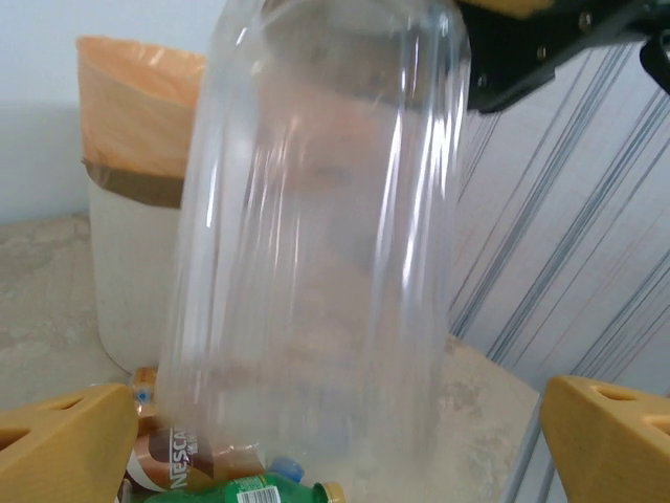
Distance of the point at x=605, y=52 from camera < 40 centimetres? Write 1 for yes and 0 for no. 0
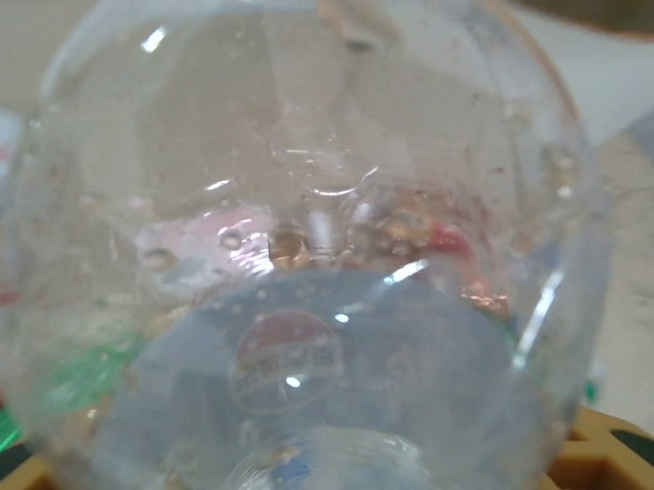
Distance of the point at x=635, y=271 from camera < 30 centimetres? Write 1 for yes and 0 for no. 0
